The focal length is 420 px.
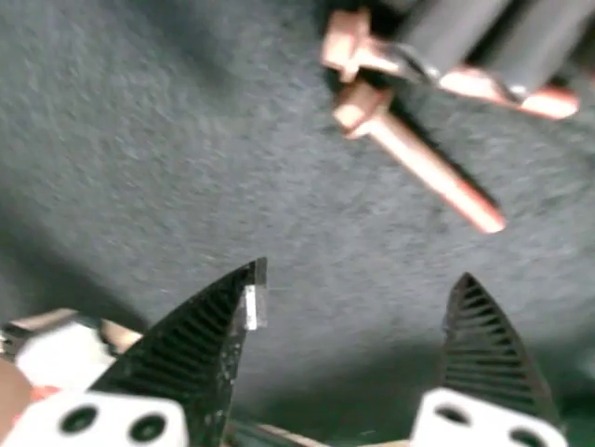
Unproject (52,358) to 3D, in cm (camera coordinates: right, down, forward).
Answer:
(-13.3, 7.3, 22.8)

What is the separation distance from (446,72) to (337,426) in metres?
0.224

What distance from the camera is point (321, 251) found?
0.180 meters

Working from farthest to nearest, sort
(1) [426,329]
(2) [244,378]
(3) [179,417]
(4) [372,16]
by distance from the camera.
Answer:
(2) [244,378], (1) [426,329], (4) [372,16], (3) [179,417]

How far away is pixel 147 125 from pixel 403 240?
0.357ft

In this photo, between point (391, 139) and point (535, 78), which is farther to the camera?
point (391, 139)

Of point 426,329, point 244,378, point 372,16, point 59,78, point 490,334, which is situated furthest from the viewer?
point 244,378

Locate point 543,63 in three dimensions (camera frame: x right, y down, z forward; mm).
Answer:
(62, -40, 105)

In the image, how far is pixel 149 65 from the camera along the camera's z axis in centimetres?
14.3

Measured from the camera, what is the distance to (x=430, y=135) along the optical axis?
142mm

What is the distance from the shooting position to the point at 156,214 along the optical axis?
7.18 inches

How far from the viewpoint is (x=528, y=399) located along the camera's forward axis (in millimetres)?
79

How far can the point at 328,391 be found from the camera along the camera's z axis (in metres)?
0.240

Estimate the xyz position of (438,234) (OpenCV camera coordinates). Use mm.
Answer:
(55, 5, 165)

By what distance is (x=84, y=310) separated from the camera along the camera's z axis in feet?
0.762

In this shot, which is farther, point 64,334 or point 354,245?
point 64,334

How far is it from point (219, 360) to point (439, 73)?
0.289 feet

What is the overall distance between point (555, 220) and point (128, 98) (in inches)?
6.33

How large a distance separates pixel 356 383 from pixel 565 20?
192 millimetres

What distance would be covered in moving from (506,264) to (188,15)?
0.483 ft

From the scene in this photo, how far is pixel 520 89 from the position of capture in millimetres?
109

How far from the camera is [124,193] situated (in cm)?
17.8

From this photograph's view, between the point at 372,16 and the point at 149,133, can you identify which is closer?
the point at 372,16
